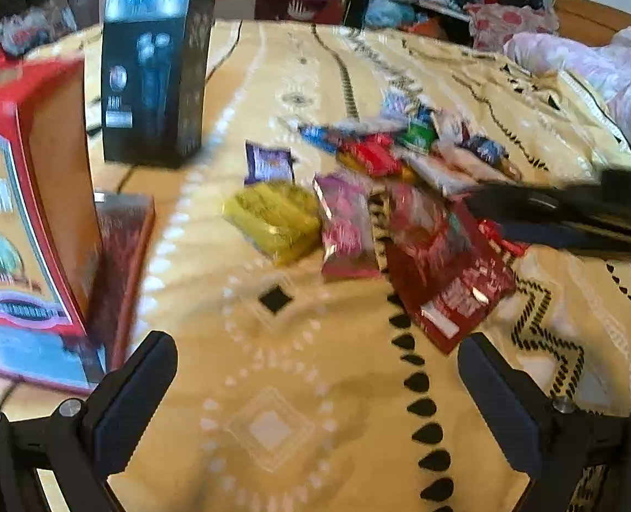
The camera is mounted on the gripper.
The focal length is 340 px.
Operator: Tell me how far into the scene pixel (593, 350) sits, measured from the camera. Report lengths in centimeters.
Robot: 22.1cm
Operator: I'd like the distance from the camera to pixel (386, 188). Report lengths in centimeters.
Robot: 33.0cm
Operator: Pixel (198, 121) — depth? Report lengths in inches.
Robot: 13.3in
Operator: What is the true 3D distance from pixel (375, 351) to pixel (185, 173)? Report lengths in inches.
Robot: 9.7in
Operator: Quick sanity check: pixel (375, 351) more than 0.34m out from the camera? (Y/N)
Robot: N
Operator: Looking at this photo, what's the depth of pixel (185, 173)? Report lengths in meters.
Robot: 0.315m
